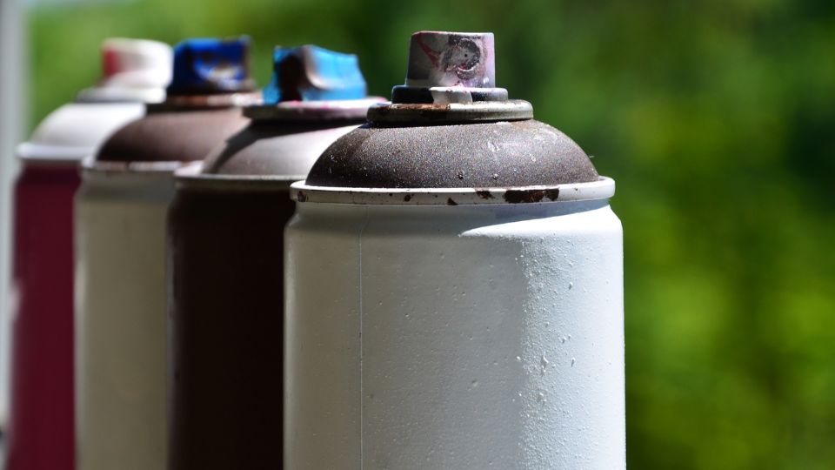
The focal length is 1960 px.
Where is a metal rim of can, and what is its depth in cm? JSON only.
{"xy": [454, 195], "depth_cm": 35.4}
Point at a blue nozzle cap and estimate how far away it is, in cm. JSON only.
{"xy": [313, 76], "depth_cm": 43.2}
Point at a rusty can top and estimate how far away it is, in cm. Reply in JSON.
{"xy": [453, 141], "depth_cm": 36.5}
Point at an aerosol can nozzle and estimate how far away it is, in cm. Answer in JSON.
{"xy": [450, 69], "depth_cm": 38.2}
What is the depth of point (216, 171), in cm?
42.1
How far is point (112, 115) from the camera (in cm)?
56.8
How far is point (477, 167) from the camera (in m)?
0.36
